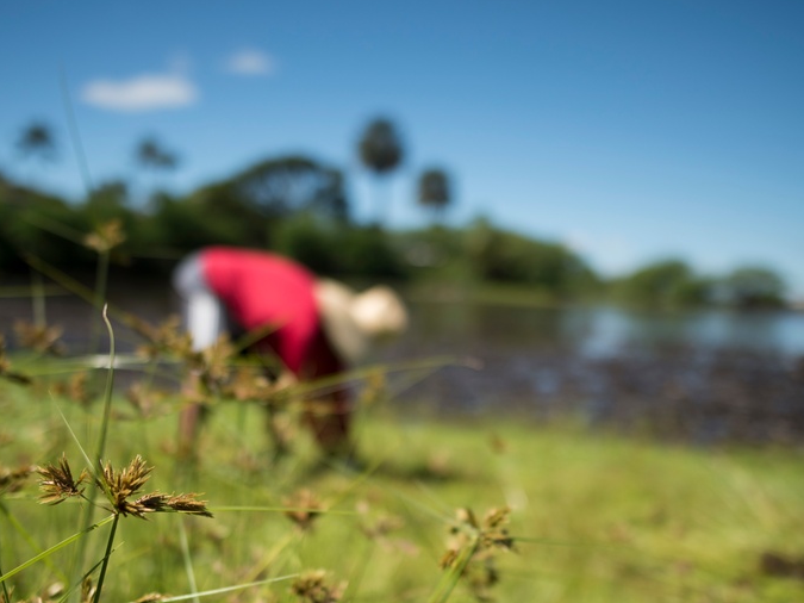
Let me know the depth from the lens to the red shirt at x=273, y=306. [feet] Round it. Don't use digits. Eight feet
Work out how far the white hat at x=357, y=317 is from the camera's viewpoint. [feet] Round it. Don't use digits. Ten feet
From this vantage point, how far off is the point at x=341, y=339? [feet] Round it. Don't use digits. Nine feet
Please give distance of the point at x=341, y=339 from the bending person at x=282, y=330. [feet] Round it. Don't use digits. One foot
